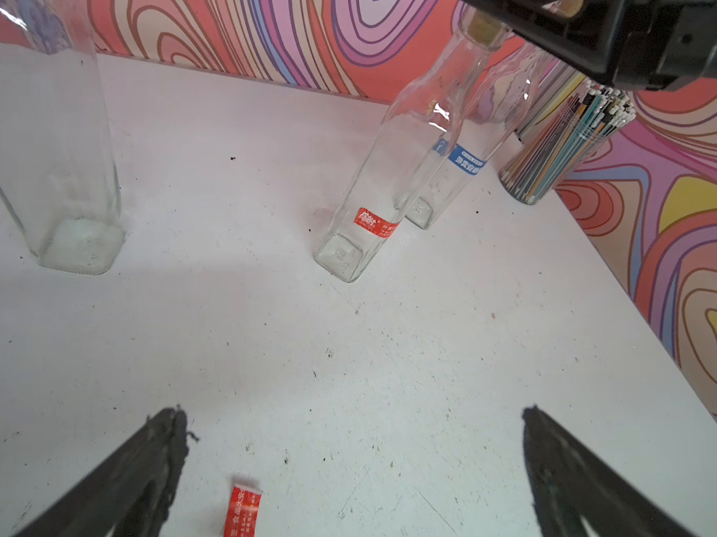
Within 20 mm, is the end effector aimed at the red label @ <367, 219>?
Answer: No
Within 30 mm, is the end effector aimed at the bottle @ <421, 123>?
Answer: No
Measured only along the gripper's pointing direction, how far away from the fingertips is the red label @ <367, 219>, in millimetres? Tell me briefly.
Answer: Estimated 209 mm.
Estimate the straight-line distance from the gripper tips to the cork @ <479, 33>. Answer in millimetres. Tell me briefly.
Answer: The cork @ <479, 33> is 206 mm away.
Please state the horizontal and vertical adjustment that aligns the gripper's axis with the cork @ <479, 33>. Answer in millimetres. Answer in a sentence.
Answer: It's 77 mm right and 95 mm up in the gripper's frame.
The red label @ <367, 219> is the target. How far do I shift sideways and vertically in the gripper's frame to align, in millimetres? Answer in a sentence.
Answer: It's 18 mm right and 36 mm down in the gripper's frame.
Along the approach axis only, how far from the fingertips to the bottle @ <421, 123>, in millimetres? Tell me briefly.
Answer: Approx. 182 mm.
